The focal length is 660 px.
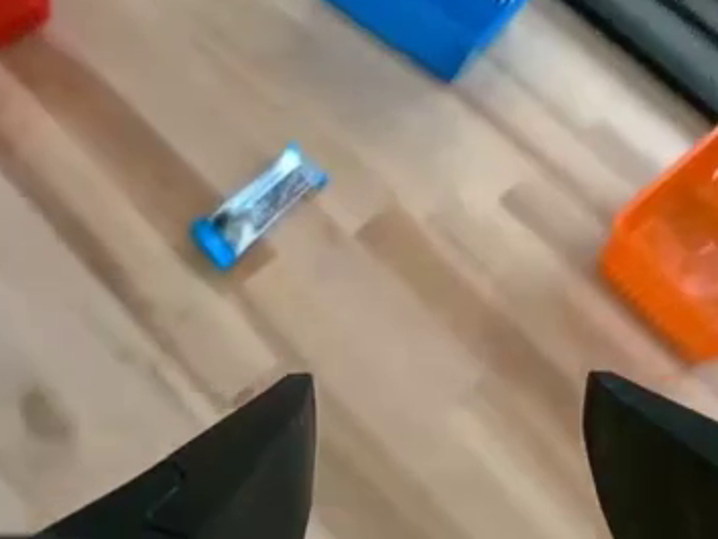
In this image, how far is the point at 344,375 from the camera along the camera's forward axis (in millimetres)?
376

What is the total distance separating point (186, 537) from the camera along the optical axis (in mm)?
58

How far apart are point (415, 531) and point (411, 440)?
4.8 cm

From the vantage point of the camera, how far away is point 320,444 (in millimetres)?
358

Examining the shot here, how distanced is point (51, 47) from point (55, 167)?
0.311 feet

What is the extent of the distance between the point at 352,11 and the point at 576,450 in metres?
0.339

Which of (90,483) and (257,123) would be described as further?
(257,123)

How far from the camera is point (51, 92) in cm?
43.6

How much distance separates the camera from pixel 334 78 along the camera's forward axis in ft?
1.535

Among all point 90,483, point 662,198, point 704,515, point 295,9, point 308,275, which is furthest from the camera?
point 295,9

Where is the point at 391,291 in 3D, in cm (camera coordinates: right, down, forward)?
(2.0, 1.4, 40.2)

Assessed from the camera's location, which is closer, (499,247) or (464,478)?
(464,478)

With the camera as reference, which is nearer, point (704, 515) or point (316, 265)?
point (704, 515)

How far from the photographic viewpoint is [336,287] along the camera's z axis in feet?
1.309

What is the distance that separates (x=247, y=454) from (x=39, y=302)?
1.121 feet

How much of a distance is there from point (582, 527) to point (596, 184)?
0.757ft

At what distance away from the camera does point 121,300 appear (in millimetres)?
381

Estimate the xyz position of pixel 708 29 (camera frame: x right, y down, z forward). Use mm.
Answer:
(991, -679, 1821)

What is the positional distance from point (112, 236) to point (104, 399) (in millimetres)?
98

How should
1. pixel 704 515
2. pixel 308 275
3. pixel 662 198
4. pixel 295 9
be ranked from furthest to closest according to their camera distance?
pixel 295 9
pixel 662 198
pixel 308 275
pixel 704 515

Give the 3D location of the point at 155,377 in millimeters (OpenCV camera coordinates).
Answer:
(-110, 59, 364)

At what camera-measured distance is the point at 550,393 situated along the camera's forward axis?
384mm

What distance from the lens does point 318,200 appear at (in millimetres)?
424
